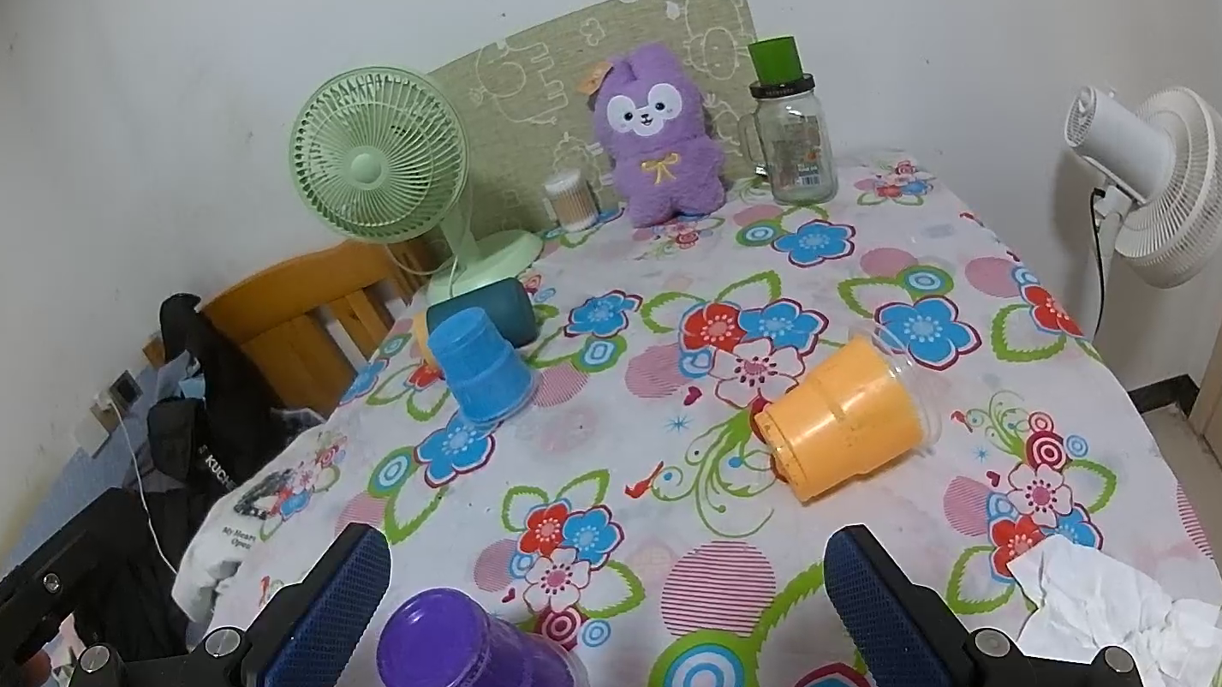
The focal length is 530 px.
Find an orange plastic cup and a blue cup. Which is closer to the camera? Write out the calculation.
Orange plastic cup: pixel (859, 409), depth ≈ 22.9 cm
Blue cup: pixel (492, 382), depth ≈ 40.1 cm
Comparison: 22.9 < 40.1
Closer: orange plastic cup
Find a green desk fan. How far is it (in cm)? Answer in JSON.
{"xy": [378, 146], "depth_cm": 49.3}
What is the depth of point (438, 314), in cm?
48.9
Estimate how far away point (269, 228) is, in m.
0.80
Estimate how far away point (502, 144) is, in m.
0.69
